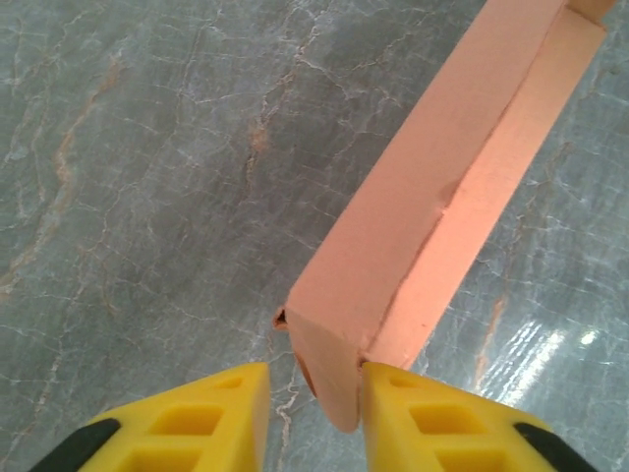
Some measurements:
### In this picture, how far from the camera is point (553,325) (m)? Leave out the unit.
0.21

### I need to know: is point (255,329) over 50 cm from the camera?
No

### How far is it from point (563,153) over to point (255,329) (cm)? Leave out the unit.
22

